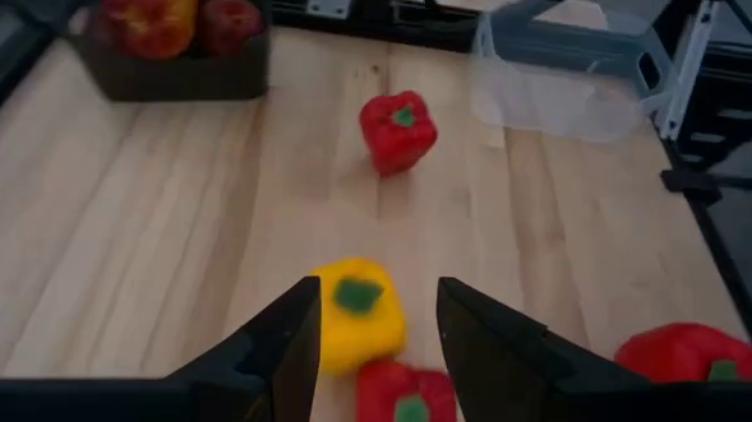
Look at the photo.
Given the red pepper @ (x=398, y=128) and the yellow pepper @ (x=361, y=311), which one is farther from the end-effector's fingertips?
A) the red pepper
B) the yellow pepper
A) the red pepper

Does the gripper move toward the dark red apple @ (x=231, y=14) when it travels right?
A) Yes
B) No
B) No

In the image, does the yellow pepper @ (x=361, y=311) appear up or down from the dark red apple?
A) up
B) down
B) down

